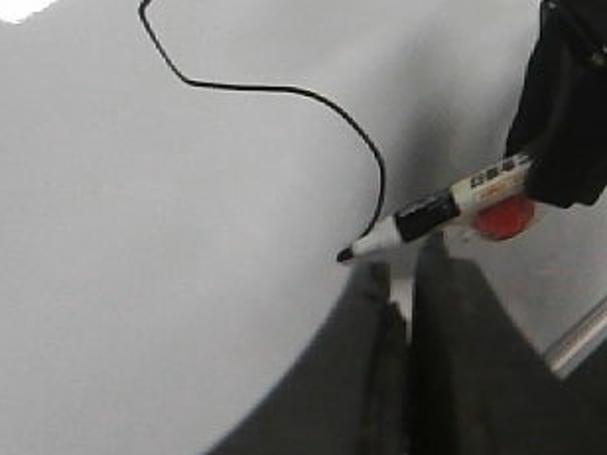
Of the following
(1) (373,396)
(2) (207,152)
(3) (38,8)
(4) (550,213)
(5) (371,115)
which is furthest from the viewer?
(4) (550,213)

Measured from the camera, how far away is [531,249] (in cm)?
47.4

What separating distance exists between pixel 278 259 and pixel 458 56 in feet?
0.416

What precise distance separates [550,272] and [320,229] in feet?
0.430

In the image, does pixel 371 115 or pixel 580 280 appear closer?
pixel 371 115

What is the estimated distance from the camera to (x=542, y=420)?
8.4 centimetres

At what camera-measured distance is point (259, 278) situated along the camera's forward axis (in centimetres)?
41.7

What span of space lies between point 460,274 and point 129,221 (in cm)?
28.9

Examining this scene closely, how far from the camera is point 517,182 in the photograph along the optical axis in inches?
15.68

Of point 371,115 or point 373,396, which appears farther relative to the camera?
point 371,115

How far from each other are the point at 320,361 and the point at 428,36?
35.9 cm

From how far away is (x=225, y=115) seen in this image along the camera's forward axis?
405 mm

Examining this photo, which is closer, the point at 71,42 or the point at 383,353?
the point at 383,353

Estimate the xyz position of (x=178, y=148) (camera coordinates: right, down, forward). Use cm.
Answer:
(-5.0, -3.2, 39.9)

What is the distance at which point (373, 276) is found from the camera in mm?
117

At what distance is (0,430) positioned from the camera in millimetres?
380

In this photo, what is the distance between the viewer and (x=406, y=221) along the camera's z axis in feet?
1.348

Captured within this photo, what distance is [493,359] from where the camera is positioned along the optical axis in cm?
9.5

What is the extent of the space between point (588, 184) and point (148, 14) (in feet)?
0.621

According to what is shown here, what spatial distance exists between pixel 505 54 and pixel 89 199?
20.4 centimetres

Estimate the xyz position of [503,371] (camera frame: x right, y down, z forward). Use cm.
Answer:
(1.9, 1.4, 9.3)

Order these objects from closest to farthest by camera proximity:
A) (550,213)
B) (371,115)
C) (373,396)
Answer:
(373,396), (371,115), (550,213)

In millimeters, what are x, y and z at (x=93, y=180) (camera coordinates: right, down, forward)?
(-80, -19, 385)
